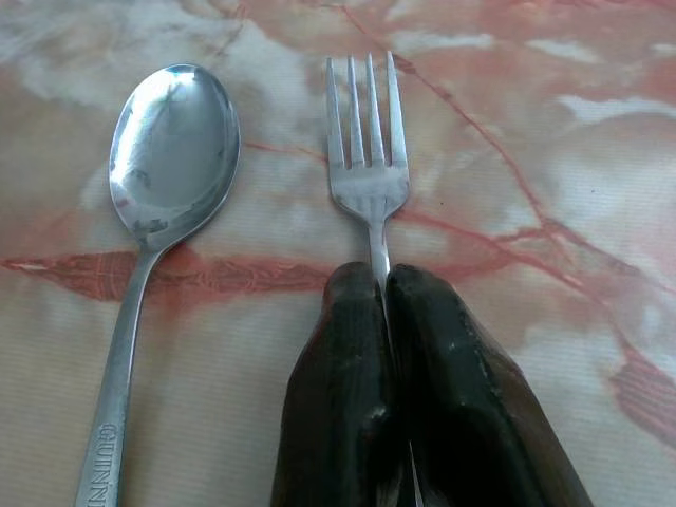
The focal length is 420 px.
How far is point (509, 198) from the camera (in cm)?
12.1
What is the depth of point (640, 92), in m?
0.135
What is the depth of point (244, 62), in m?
0.164
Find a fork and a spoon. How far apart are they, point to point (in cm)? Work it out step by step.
Fork: at (370, 189), depth: about 12.6 cm
Spoon: at (158, 201), depth: about 12.4 cm
Difference across the image: about 6.2 cm
Depth difference = 12.6 - 12.4 = 0.2 cm
Distance = sqrt(difference across the image^2 + depth difference^2) = sqrt(6.2^2 + 0.2^2) = 6.2 cm
